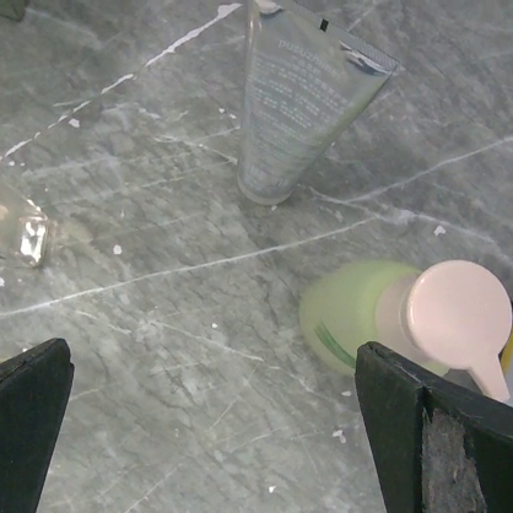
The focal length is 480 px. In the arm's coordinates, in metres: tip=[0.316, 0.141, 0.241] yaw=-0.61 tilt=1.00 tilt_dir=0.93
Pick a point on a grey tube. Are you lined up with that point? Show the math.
Grey tube: pixel (313, 74)
Going straight down, the gripper lands at: (212, 346)
Error right in the image ≈ 0.046 m
Error up in the image ≈ 0.132 m
Image right, in the arm's axes = (cos(yaw), sin(yaw)) = (cos(-0.61), sin(-0.61)) = (0.820, -0.573)
Image up, in the arm's axes = (-sin(yaw), cos(yaw)) = (0.573, 0.820)
Move = error right × image right + error up × image up = 0.046 × (0.820, -0.573) + 0.132 × (0.573, 0.820) = (0.113, 0.082) m
New position = tip + move = (0.316, 0.141) + (0.113, 0.082) = (0.429, 0.223) m
Distance to move = √(0.113² + 0.082²) = 0.140 m
Lined up (within 0.02 m)? 0.140 ≥ 0.02, so no
